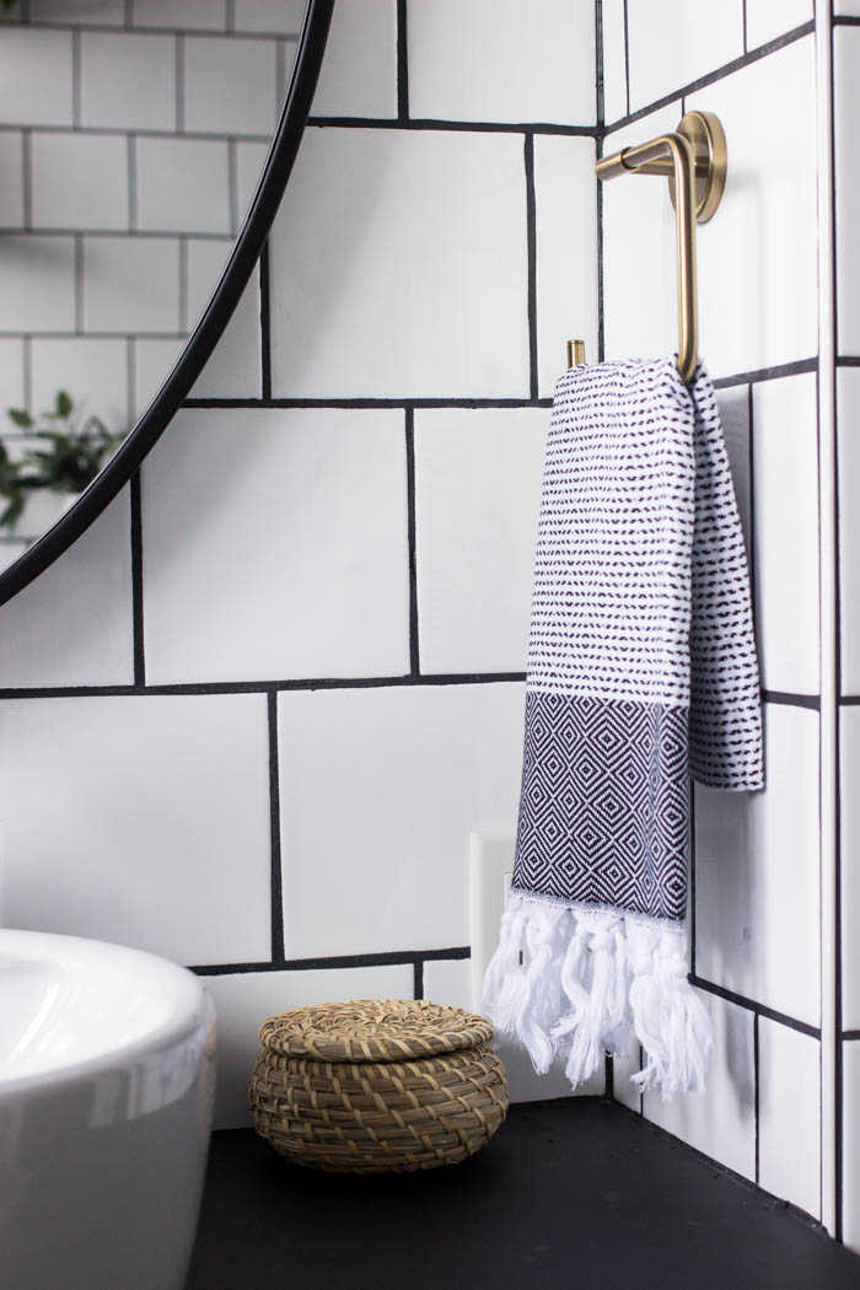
Q: If I'm looking through this camera, how far away is the hanging hand towel located at column 623, row 720? Answer in a sentence.
A: Along the camera's viewing axis, the hanging hand towel located at column 623, row 720 is 105.2 cm out.
Q: The woven seagrass basket located at column 376, row 1086 from the square white tile located at column 762, row 218, distance? Answer in a sentence.
A: distance from the woven seagrass basket located at column 376, row 1086 to the square white tile located at column 762, row 218 is roughly 48.8 cm
Q: How much distance separates the camera from the gold metal hardware located at column 688, row 203? Answer in a sentence.
A: From the look of it, the gold metal hardware located at column 688, row 203 is 104.7 cm from the camera.
Q: How much distance separates the camera from the basket lid? Tell me briefly.
A: The basket lid is at a depth of 108.4 cm.
Q: In this picture, how far from the camera is the woven seagrass basket? Answer in a sentence.
A: The woven seagrass basket lies at roughly 104.7 cm from the camera.
